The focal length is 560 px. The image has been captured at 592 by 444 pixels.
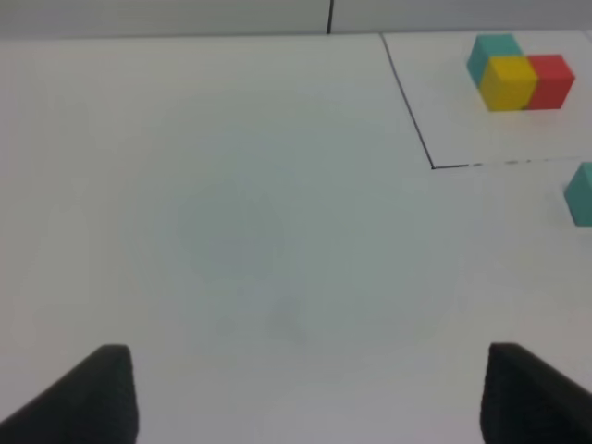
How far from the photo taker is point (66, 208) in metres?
0.476

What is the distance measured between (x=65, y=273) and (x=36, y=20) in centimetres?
33.1

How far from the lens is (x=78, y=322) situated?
40.7cm

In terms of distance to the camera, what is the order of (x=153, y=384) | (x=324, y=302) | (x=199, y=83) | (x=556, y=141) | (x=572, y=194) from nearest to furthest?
(x=153, y=384) < (x=324, y=302) < (x=572, y=194) < (x=556, y=141) < (x=199, y=83)

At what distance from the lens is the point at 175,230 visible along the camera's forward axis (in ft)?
1.519

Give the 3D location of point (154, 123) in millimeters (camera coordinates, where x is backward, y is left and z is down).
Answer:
(-547, 136, -93)

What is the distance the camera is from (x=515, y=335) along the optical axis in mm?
407

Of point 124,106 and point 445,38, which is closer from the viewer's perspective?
point 124,106

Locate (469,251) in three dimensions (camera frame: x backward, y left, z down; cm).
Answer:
(-45.5, -14.0, 2.5)

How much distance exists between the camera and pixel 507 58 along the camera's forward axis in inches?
22.11

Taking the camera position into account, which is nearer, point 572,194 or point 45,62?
point 572,194

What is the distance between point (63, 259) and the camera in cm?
44.3

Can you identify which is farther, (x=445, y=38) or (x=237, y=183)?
(x=445, y=38)

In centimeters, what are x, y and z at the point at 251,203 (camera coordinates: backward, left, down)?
(-48.3, 3.8, -1.3)

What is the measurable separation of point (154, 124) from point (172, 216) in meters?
0.121

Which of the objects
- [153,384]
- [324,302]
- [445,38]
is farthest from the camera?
[445,38]

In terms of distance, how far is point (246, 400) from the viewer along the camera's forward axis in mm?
371

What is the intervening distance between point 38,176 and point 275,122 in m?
0.220

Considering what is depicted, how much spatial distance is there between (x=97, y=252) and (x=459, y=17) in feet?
1.561

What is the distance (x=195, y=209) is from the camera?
0.478 meters

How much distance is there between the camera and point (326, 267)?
0.441 metres

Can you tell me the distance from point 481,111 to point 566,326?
24.3 centimetres

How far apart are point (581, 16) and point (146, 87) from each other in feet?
1.653
